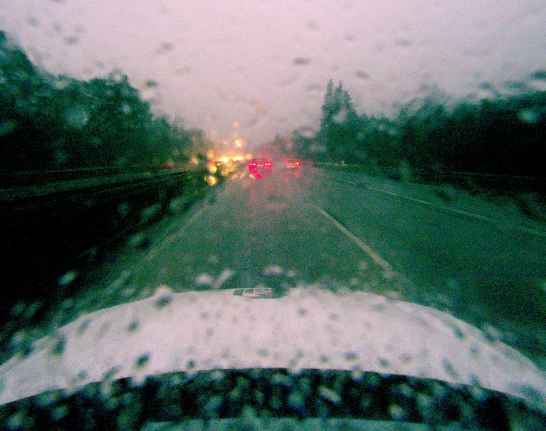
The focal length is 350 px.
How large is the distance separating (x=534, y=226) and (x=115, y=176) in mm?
10291

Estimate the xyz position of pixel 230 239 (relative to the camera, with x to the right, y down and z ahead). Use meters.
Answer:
(-0.82, 0.43, 6.78)

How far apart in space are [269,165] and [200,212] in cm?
1719

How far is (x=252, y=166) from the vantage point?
26.8 m

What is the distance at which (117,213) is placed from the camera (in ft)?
28.3

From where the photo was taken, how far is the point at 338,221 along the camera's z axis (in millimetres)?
8351

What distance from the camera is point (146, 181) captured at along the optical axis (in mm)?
12487

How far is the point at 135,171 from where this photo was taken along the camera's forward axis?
36.5 ft

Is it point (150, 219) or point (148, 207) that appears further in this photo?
point (148, 207)

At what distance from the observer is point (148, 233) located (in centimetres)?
753

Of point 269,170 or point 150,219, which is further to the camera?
point 269,170

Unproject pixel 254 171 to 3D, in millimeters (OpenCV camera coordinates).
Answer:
(-1514, -3349, 26919)

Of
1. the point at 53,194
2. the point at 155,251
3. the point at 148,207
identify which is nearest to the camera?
the point at 155,251

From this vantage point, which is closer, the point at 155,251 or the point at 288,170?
the point at 155,251

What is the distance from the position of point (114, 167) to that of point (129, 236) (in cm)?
310

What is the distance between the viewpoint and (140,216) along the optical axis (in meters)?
7.90

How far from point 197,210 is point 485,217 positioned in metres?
7.48

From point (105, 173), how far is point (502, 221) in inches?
374

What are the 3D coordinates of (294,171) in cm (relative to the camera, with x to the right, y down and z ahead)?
(249, -513, 4127)

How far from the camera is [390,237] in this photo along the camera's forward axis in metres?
6.98

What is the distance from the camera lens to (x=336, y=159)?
137ft

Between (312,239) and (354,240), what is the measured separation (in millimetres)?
784

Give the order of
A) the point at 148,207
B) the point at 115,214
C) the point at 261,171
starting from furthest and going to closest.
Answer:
the point at 261,171
the point at 148,207
the point at 115,214
